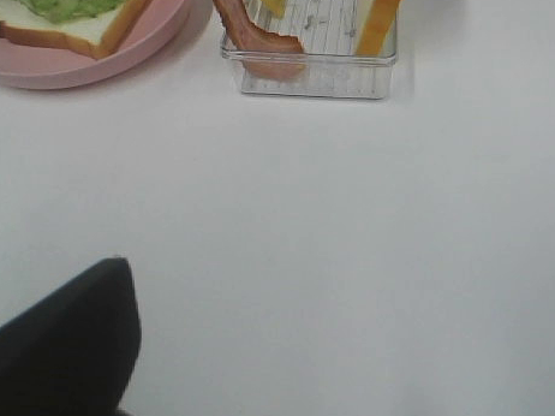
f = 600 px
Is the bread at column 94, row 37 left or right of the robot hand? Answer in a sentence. To line up with the bread at column 94, row 37, the gripper must shift left.
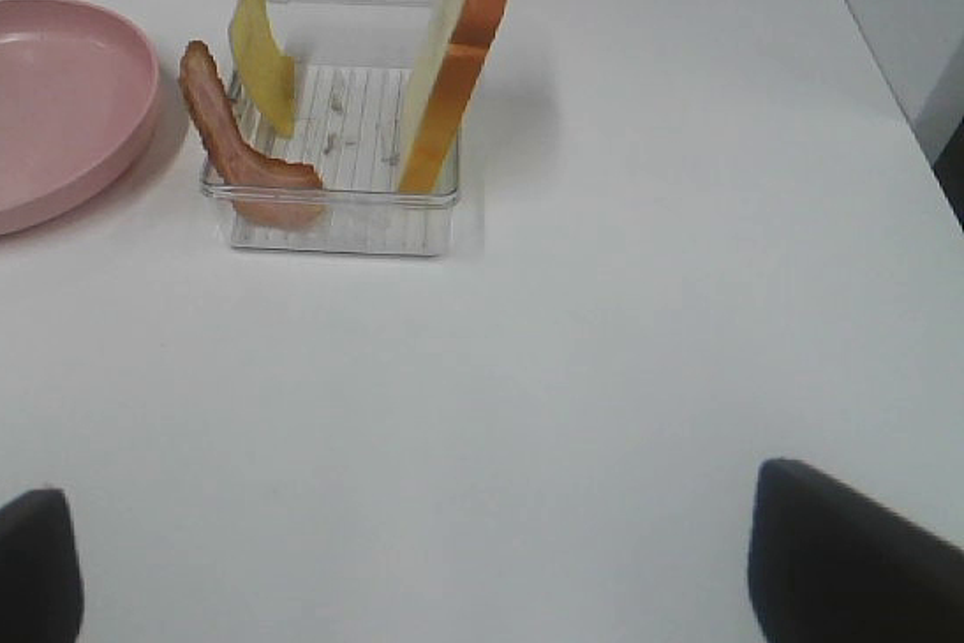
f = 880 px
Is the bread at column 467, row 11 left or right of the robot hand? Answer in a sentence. To line up with the bread at column 467, row 11, the gripper must shift right.
